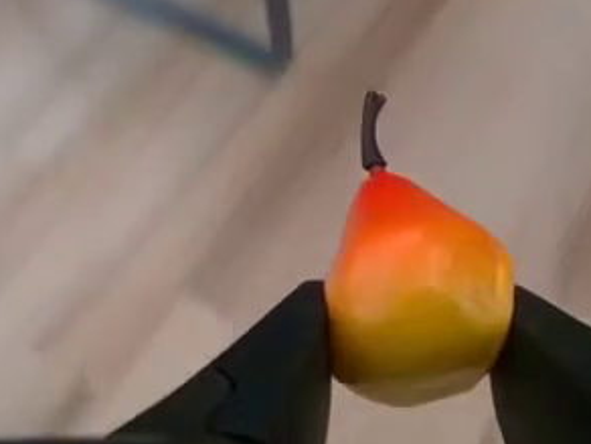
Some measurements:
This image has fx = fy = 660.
Can you see whether the point at (213, 321) or the point at (262, 76) is farther from the camera?

I think the point at (262, 76).

Which is the more faraway one, the point at (31, 217) or the point at (401, 205)?

The more distant is the point at (31, 217).

Depth reading at the point at (254, 258)?

Depth: 28.9 cm.

What's the camera depth reading for the point at (523, 78)?

About 31.6 cm.

What is the distance between the camera and the point at (454, 71)?

Somewhere near 32.2 cm.

The point at (454, 71) to the point at (254, 258), how far?

Close to 13.7 cm.

Can you measure the point at (31, 217) to the point at (523, 78)?

It's about 24.3 cm.

